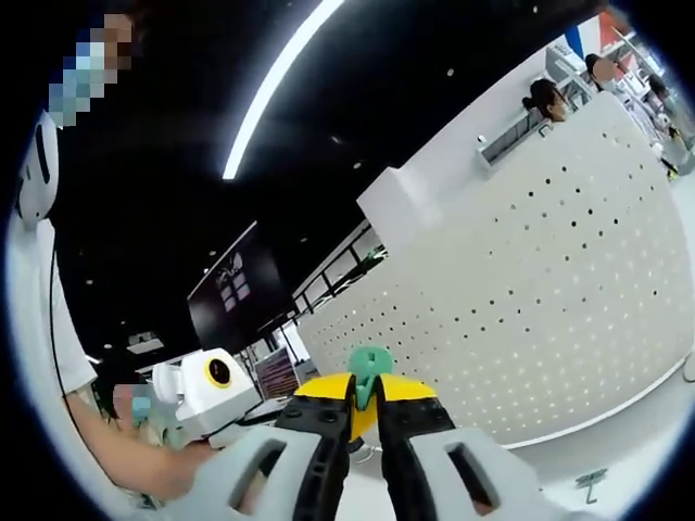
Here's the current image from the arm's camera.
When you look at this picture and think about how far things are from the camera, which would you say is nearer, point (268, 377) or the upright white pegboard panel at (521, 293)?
upright white pegboard panel at (521, 293)
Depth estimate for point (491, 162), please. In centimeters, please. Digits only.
209
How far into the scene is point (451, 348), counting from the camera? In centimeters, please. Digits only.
28
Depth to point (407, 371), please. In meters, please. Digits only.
0.33
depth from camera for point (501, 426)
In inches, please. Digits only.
9
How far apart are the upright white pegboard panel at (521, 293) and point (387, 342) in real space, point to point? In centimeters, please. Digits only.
21
